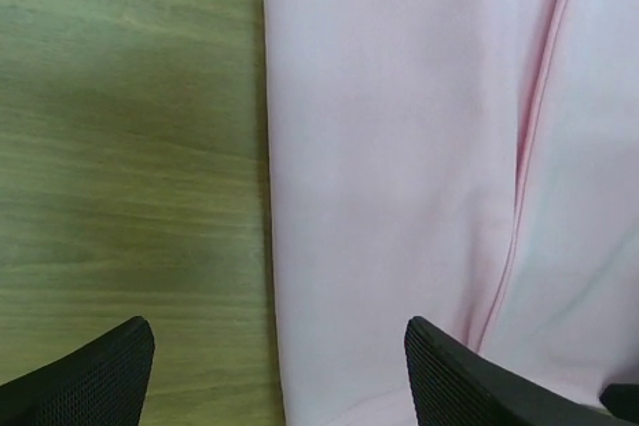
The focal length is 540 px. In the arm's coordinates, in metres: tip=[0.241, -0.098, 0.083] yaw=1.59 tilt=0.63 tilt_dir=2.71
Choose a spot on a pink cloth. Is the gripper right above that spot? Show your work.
Pink cloth: at (500, 98)
Spot straight below the gripper: (228, 257)
Offset right in the image: about 0.117 m
Offset up in the image: about 0.060 m
Image right, in the arm's axes = (cos(yaw), sin(yaw)) = (cos(1.59), sin(1.59)) = (-0.019, 1.000)
Image up, in the arm's axes = (-sin(yaw), cos(yaw)) = (-1.000, -0.019)
Move = offset right * image right + offset up * image up = 0.117 * (-0.019, 1.000) + 0.060 * (-1.000, -0.019) = (-0.062, 0.116) m
Target = tip + move = (0.241, -0.098) + (-0.062, 0.116) = (0.179, 0.018) m
Distance to move = sqrt((-0.062)^2 + 0.116^2) = 0.132 m
Lined up (within 0.02 m)? 0.132 >= 0.02, so no
